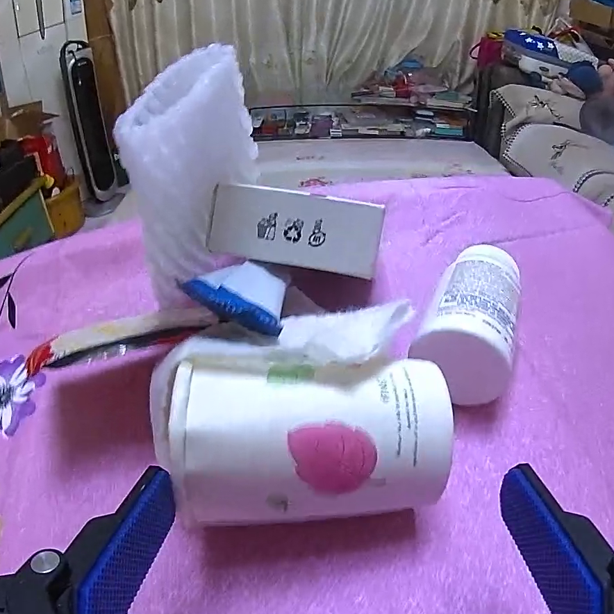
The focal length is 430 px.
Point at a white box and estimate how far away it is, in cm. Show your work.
Position in the image: (269, 225)
Endpoints: (212, 215), (378, 242)
Size in the image = √((378 - 212)² + (242 - 215)²) = 168 px
Real size ≈ 6.9 cm
Depth = focal length × real size / size in the image = 430 × 6.9 / 168 = 17.7 cm
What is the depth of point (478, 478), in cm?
16.5
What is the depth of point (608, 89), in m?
1.478
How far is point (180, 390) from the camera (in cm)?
11.4
